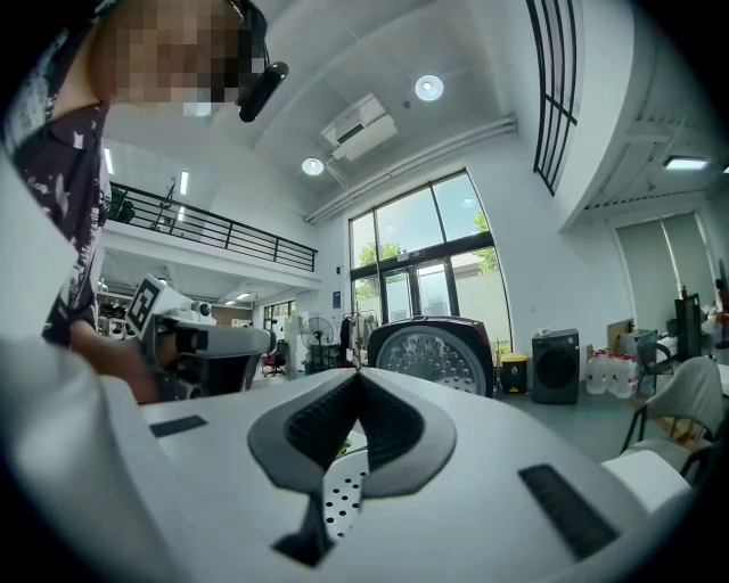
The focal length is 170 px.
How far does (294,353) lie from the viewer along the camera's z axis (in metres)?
4.938

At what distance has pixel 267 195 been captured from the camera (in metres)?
4.391

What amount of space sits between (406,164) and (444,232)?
6.288ft

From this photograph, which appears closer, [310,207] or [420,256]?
[420,256]

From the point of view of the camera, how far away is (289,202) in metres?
5.000

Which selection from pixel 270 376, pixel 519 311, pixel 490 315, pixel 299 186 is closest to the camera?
pixel 519 311

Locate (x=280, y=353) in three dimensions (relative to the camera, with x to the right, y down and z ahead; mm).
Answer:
(-2751, 2248, 5253)

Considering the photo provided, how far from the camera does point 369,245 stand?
475.9 cm

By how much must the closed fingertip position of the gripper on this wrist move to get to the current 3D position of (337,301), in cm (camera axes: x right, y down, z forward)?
(-68.4, 34.6, 460.0)

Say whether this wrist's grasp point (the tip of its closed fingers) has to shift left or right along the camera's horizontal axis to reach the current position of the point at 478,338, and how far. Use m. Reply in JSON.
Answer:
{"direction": "right", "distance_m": 0.192}

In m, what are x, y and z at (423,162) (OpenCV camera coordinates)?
(1.418, -2.925, 3.401)

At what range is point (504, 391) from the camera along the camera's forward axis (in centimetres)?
189.0

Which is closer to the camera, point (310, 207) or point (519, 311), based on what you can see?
point (519, 311)

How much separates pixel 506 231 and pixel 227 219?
595.2 cm

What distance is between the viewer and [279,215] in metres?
4.759

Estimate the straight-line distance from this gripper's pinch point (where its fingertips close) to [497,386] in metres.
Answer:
3.173

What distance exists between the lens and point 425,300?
3569 mm

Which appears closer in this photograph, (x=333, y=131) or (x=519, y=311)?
(x=519, y=311)

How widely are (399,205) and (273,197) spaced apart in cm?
373.4

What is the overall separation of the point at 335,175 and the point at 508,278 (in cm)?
484.9

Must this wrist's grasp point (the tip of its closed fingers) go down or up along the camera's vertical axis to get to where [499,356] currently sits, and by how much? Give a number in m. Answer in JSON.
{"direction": "down", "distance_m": 0.997}

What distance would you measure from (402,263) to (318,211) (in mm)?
3215

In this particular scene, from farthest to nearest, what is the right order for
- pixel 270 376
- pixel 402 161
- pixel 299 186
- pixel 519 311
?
1. pixel 299 186
2. pixel 270 376
3. pixel 402 161
4. pixel 519 311

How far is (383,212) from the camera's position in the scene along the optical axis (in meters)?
4.669

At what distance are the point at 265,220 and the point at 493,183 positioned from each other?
5.684 metres

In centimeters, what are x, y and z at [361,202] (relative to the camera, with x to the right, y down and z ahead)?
(-3.1, -244.8, 467.3)

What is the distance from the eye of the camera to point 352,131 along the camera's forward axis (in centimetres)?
263.5
